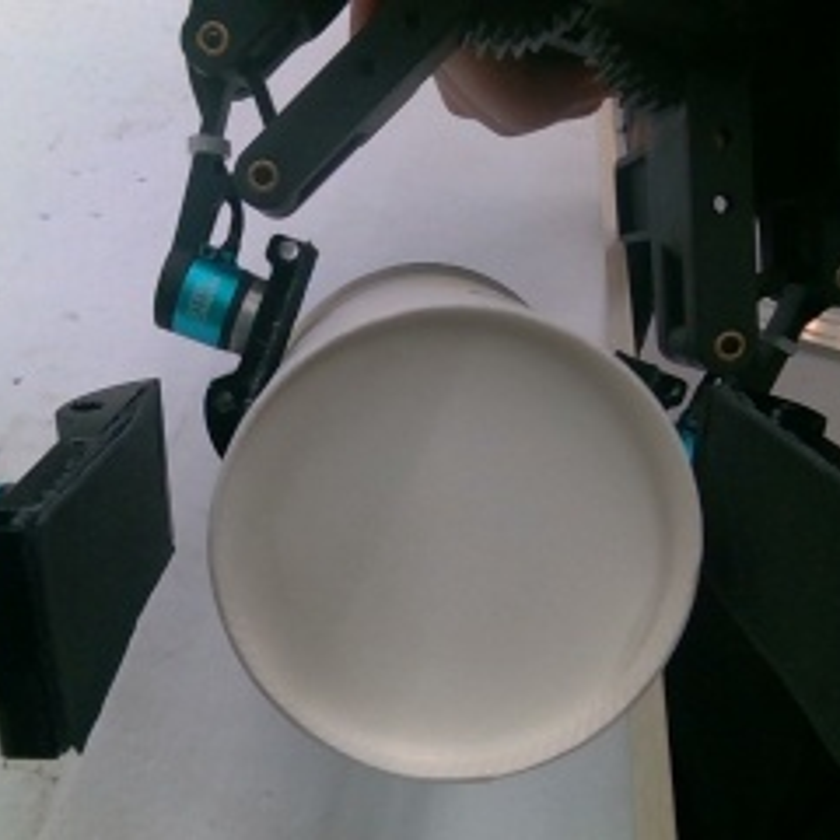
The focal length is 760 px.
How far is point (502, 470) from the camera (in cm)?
7.4
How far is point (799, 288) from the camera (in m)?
0.13
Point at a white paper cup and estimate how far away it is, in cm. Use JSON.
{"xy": [456, 509], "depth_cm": 7.4}
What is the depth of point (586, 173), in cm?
35.2
